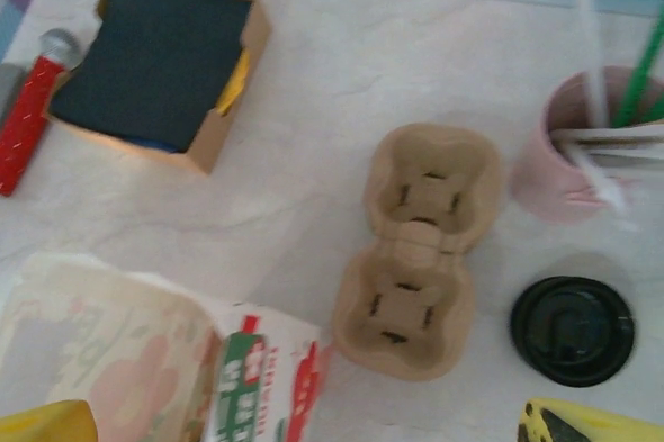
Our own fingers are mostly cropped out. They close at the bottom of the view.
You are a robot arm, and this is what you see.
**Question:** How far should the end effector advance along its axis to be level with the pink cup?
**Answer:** Close to 28.2 centimeters.

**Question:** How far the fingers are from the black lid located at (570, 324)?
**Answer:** Estimated at 36.6 centimeters.

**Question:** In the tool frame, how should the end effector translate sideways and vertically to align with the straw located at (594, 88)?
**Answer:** It's 22.2 centimeters right and 4.0 centimeters up in the gripper's frame.

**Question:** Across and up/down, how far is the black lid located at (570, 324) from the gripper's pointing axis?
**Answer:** It's 23.0 centimeters right and 14.6 centimeters down.

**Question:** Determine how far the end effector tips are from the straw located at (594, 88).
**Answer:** roughly 36.6 centimeters

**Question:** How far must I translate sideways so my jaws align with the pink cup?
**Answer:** My estimate is 20.4 centimeters right.

